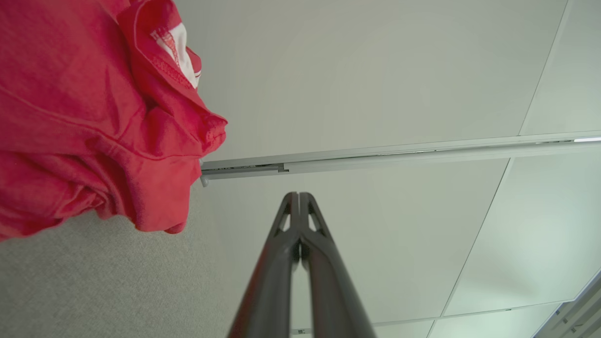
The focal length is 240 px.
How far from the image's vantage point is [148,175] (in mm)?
134

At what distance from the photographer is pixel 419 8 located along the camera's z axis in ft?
1.960

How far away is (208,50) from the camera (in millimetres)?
617

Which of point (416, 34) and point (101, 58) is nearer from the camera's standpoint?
point (101, 58)

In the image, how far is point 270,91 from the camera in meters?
0.667

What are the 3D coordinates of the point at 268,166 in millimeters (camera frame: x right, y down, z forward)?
(-102, -7, 770)

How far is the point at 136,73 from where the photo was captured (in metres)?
0.144

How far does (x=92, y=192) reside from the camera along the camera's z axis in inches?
5.07

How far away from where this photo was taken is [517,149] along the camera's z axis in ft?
2.204

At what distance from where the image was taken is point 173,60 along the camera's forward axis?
6.03 inches

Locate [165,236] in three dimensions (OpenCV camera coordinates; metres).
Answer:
(-0.151, 0.076, 0.266)

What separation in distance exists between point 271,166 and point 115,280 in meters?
0.596

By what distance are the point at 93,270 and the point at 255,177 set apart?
0.617 meters

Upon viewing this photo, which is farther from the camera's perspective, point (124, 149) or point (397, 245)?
point (397, 245)

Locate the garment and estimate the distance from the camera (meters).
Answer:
(77, 112), 0.108 meters

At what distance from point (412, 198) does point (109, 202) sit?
86.2 centimetres

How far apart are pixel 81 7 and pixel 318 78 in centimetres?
58.2

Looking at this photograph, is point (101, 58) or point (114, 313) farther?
point (114, 313)
